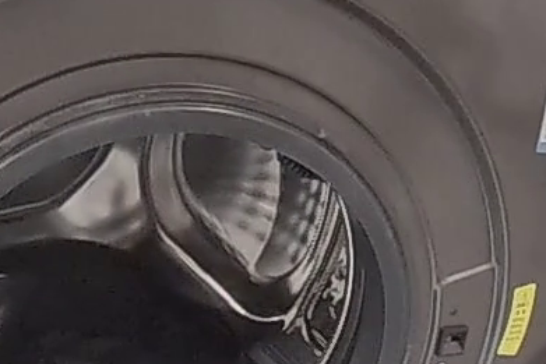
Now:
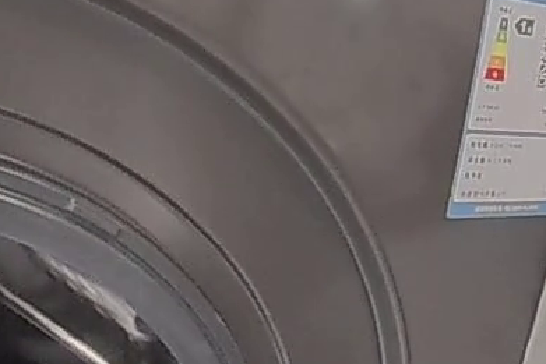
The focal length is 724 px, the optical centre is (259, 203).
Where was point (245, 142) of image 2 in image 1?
[421, 98]
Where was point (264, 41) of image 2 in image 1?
[437, 36]
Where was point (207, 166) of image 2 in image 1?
[398, 113]
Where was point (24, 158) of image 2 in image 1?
[293, 104]
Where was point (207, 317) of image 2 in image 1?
[390, 213]
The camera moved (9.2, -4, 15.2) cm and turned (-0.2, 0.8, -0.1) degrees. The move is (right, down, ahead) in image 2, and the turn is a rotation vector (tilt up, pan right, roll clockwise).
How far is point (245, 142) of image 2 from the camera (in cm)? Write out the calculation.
Same point in image 1: (421, 98)
Lens distortion: small
With the camera's turn undone = (421, 98) rotated by (0.2, -0.8, 0.1) degrees = (411, 96)
Parallax in x = 411 - 245 = 166 px
Pixels from centre = 411 - 259 = 152 px
Depth = (focal length * move right - pixels from centre * move ahead) / parallax = (724 * 9.2 - 152 * 15.2) / 166 = (6660.8 - 2310.4) / 166 = 4350.4 / 166 = 26.2 cm
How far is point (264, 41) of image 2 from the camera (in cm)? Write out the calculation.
Same point in image 1: (437, 36)
Lens distortion: too large to triangulate
Depth ≈ 24.1 cm
